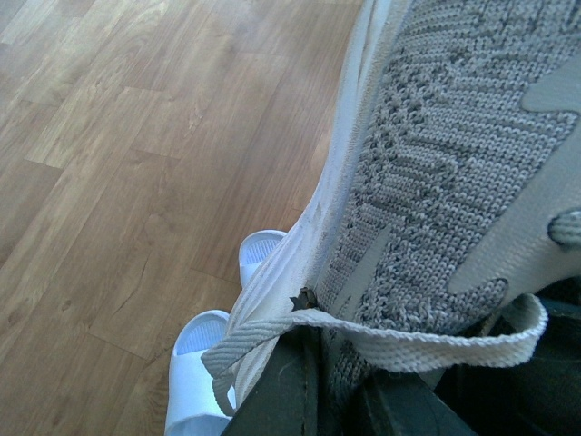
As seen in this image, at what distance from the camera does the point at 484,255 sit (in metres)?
0.062

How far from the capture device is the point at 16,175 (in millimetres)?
743

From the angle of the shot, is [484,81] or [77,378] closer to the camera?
[484,81]

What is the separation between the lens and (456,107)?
0.235ft

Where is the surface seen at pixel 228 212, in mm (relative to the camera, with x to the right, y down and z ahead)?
(-98, -18, 579)

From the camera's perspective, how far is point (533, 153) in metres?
0.062

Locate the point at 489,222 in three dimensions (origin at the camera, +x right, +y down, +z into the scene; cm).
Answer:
(3.5, 0.0, 6.2)

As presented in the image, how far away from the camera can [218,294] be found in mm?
546

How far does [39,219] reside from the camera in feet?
2.237

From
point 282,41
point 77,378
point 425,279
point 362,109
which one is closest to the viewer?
point 425,279

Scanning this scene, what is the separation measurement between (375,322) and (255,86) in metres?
0.661

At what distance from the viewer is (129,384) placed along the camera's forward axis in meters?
0.515

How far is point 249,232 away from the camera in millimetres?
570

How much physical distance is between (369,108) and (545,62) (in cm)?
3.6

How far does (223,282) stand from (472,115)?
20.18 inches

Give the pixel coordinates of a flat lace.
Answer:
(408, 341)

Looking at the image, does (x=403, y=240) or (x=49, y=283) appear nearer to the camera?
(x=403, y=240)

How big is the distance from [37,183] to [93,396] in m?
0.445
